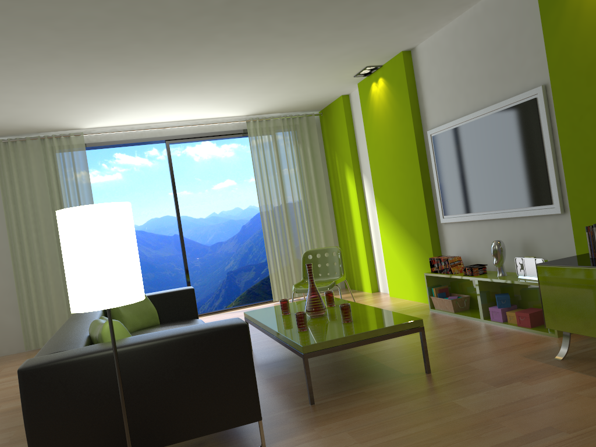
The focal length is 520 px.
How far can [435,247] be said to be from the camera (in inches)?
208

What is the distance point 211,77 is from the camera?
17.0 feet

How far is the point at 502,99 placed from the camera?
13.6 ft

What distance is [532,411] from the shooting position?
2464 mm

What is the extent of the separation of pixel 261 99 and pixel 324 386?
13.3 ft

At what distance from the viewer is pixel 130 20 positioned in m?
3.61

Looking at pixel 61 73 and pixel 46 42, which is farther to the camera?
pixel 61 73

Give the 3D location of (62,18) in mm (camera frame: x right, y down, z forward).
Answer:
(-1561, -1360, 3422)

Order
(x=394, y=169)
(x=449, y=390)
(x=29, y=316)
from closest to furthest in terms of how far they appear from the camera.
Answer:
(x=449, y=390) → (x=394, y=169) → (x=29, y=316)

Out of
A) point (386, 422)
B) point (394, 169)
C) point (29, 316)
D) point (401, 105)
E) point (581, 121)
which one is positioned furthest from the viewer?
point (29, 316)

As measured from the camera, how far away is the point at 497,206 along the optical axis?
14.3 feet

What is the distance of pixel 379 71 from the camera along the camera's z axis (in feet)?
18.9

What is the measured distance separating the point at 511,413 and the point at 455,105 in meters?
3.04

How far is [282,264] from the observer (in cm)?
726

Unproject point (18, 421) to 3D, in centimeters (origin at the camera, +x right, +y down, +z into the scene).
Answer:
(-192, 136, 354)

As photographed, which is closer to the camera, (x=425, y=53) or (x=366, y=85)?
(x=425, y=53)

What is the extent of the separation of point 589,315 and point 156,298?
11.0 feet

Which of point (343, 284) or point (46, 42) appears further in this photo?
point (343, 284)

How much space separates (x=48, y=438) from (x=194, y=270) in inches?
433

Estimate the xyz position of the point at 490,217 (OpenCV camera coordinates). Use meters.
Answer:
(1.66, -0.05, 4.45)

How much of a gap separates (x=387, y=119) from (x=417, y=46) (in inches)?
33.9

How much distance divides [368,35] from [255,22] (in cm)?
119

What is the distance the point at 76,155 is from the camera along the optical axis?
21.2 ft
